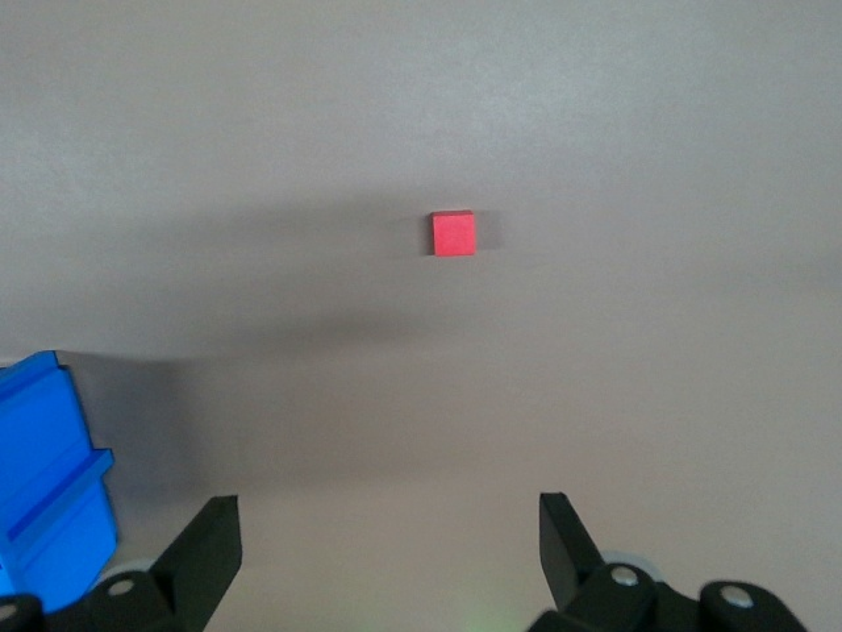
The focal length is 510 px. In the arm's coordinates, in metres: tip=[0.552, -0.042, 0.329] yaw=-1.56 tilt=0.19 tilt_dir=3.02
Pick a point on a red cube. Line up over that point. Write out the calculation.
Red cube: pixel (454, 233)
Going straight down, the gripper lands at: (417, 275)
Offset right in the image: about 0.034 m
Offset up in the image: about 0.044 m
Image right, in the arm's axes = (cos(yaw), sin(yaw)) = (cos(-1.56), sin(-1.56)) = (0.011, -1.000)
Image up, in the arm's axes = (-sin(yaw), cos(yaw)) = (1.000, 0.011)
Move = offset right * image right + offset up * image up = 0.034 * (0.011, -1.000) + 0.044 * (1.000, 0.011) = (0.044, -0.034) m
Target = tip + move = (0.552, -0.042) + (0.044, -0.034) = (0.596, -0.076) m
Length of the move = sqrt(0.044^2 + (-0.034)^2) = 0.056 m
Lined up to begin with (within 0.02 m)? 0.056 >= 0.02, so no
